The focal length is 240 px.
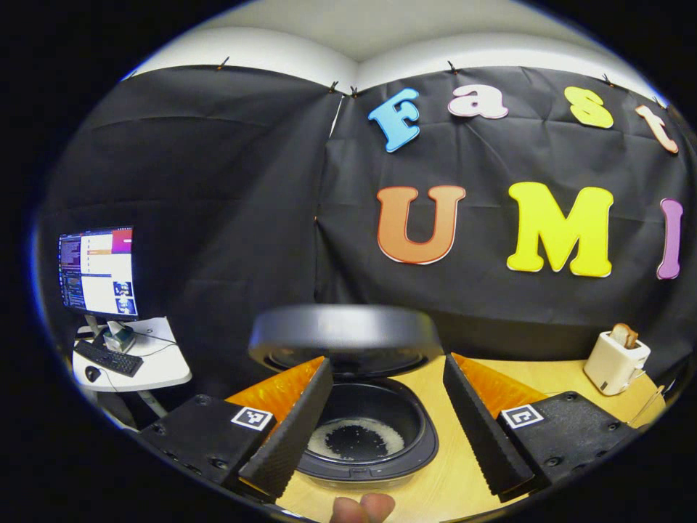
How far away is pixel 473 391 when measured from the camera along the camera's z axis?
8.4 cm

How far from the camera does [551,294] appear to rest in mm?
430

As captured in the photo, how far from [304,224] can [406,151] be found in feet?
1.670

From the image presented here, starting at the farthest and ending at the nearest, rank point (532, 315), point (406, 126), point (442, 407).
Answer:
point (406, 126) > point (532, 315) > point (442, 407)

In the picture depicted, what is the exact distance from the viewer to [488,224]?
556 millimetres

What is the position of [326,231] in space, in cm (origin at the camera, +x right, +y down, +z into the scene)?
(-8.9, -13.4, 89.7)

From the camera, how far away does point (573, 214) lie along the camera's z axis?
36.4cm

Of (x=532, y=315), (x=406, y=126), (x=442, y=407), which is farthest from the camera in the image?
(x=406, y=126)

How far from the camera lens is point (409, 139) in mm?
713

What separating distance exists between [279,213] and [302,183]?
17.4 cm

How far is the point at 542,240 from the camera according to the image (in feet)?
1.445

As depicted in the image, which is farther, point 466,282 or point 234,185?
point 234,185

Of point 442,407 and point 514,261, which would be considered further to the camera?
point 514,261

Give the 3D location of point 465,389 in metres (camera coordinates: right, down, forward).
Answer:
(0.056, 0.075, 0.089)

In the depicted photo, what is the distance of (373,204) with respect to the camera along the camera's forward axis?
0.811 meters

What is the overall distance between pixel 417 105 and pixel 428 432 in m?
1.052

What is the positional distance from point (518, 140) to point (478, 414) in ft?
2.468

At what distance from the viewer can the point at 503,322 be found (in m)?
0.519

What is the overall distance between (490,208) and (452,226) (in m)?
0.132

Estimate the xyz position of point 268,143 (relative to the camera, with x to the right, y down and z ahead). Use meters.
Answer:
(-0.337, -0.519, 0.763)

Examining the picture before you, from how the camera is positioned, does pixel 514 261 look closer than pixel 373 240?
Yes

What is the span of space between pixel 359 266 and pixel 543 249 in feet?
1.952

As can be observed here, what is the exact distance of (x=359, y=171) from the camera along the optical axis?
0.846 m
